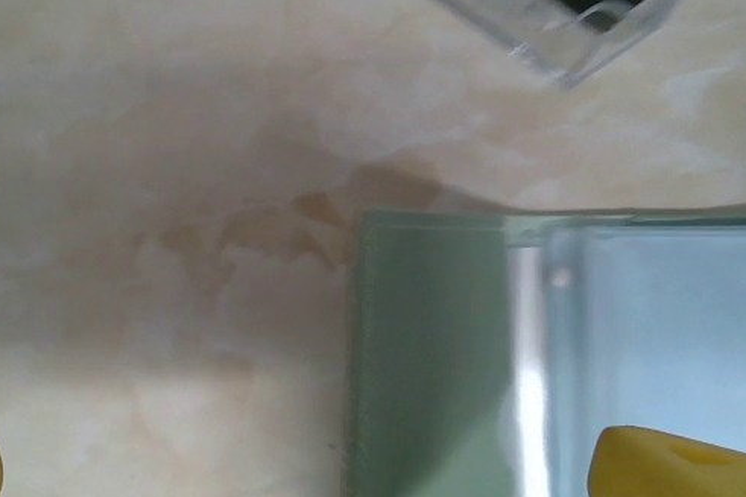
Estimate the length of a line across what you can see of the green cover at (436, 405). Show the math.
Real size ≈ 4.1 cm
Edge pixels: (349, 401), (501, 408)
Size in the image = √((501 - 349)² + (408 - 401)²) = 152 px
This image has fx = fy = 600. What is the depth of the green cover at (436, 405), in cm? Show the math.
Distance = focal length × real size / size in the image = 600 × 4.1 / 152 = 16.2 cm
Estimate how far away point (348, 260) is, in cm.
16.0
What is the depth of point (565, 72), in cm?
16.6
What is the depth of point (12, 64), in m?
0.157
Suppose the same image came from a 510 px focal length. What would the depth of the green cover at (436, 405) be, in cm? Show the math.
Distance = focal length × real size / size in the image = 510 × 4.1 / 152 = 13.8 cm
